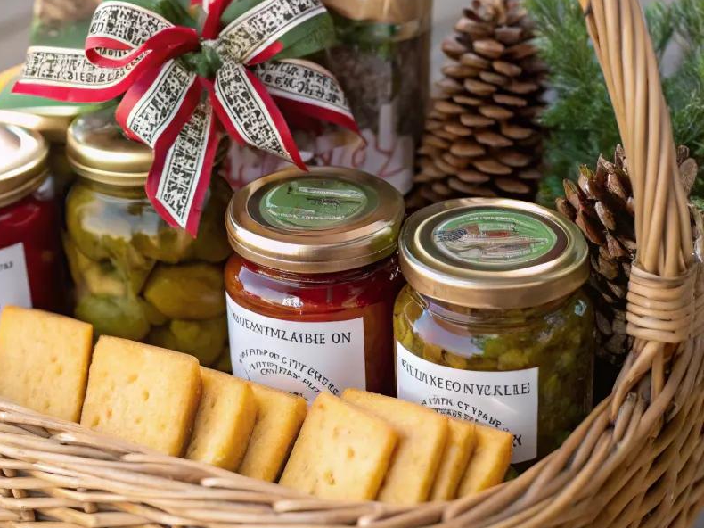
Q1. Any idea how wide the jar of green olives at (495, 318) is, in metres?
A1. My estimate is 0.071 metres.

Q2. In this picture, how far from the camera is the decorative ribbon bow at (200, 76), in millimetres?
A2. It's about 914 millimetres away.

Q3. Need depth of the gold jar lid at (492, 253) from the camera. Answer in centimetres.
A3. 82.1 centimetres.

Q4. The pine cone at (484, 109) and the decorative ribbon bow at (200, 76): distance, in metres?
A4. 0.120 metres or so.

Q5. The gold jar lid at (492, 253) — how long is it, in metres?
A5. About 0.069 metres.

